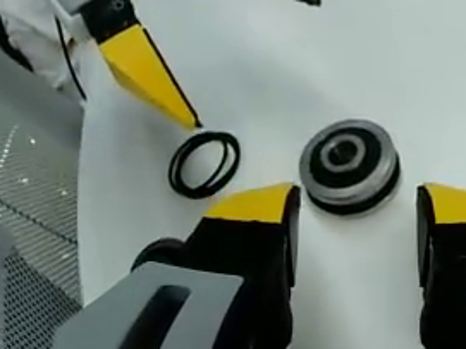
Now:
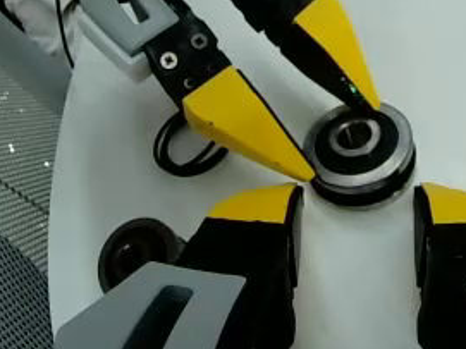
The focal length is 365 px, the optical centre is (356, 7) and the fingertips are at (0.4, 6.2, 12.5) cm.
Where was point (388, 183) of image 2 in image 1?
[375, 193]
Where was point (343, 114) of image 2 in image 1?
[331, 134]
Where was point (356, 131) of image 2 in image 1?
[344, 149]
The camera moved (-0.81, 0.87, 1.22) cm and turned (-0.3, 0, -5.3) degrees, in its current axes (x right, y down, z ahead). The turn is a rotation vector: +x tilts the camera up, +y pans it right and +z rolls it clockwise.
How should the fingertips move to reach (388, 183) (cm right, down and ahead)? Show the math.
Match in image 1: (375, 193)
Lens distortion: too large to triangulate
Estimated depth ≈ 11.8 cm
Right of the camera ≈ 1.1 cm
Down from the camera ≈ 6.2 cm
Offset = (right, down, depth) - fingertips = (1.1, 6.2, 11.8) - (0.4, 6.2, 12.5) = (0.7, 0.0, -0.7) cm
Between the fingers? yes
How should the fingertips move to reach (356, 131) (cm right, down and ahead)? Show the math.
Match in image 1: (344, 149)
Lens distortion: too large to triangulate
Estimated depth ≈ 13.3 cm
Right of the camera ≈ 0.0 cm
Down from the camera ≈ 4.7 cm
Offset = (right, down, depth) - fingertips = (0.0, 4.7, 13.3) - (0.4, 6.2, 12.5) = (-0.4, -1.5, 0.8) cm
Between the fingers? maybe
